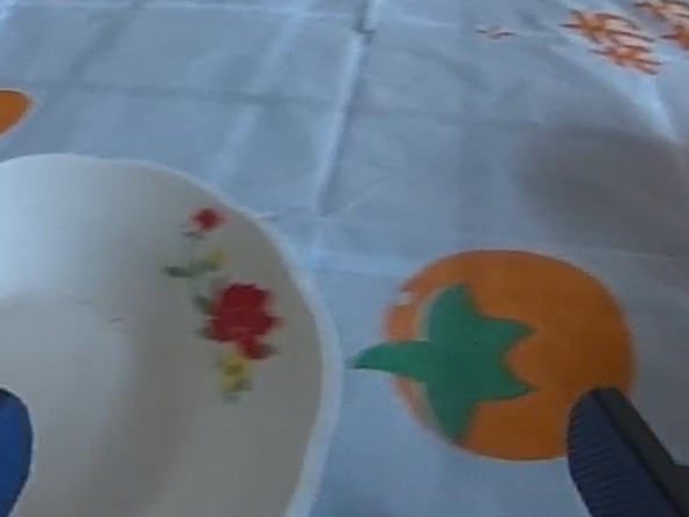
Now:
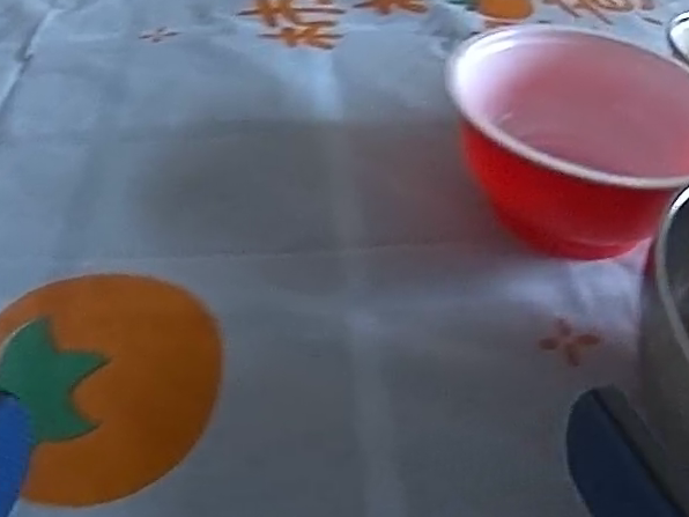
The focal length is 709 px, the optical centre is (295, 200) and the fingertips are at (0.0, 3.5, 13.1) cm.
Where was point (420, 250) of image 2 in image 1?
out of view
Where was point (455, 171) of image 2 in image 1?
out of view
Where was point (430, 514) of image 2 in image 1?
out of view
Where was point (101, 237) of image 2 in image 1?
[500, 217]
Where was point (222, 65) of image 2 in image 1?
[566, 73]
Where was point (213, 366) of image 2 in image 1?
[624, 346]
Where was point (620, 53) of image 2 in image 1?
out of view
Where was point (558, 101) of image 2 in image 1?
out of view
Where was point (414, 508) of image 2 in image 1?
out of view
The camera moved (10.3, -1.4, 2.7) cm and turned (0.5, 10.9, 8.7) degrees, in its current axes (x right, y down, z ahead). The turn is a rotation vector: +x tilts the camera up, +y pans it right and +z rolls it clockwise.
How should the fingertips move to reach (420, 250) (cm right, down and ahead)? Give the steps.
Match in image 1: out of view, so can't triangulate
Depth by eye ≈ 25.6 cm
Right of the camera = (x - centre x) * depth / focal length = (420 - 295) * 25.6 / 709 = 4.5 cm
Down from the camera = (y - centre y) * depth / focal length = (250 - 200) * 25.6 / 709 = 1.8 cm
Offset = (right, down, depth) - fingertips = (4.5, 1.8, 25.6) - (0.0, 3.5, 13.1) = (4.5, -1.7, 12.5) cm
Would the fingertips close on that exact spot? no
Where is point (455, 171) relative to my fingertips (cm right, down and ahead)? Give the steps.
Match in image 1: out of view, so can't triangulate
Depth by eye ≈ 29.2 cm
Right of the camera = (x - centre x) * depth / focal length = (455 - 295) * 29.2 / 709 = 6.6 cm
Down from the camera = (y - centre y) * depth / focal length = (171 - 200) * 29.2 / 709 = -1.2 cm
Offset = (right, down, depth) - fingertips = (6.6, -1.2, 29.2) - (0.0, 3.5, 13.1) = (6.6, -4.7, 16.1) cm
Would the fingertips close on that exact spot? no
